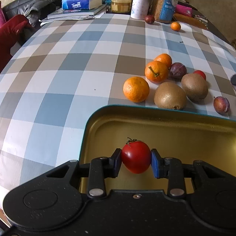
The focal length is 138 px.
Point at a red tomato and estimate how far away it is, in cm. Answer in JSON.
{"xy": [135, 156], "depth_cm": 13.3}
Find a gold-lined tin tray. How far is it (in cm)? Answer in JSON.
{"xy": [191, 132], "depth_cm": 21.9}
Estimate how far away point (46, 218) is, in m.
0.036
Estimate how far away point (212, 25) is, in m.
0.614
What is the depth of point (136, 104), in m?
0.232
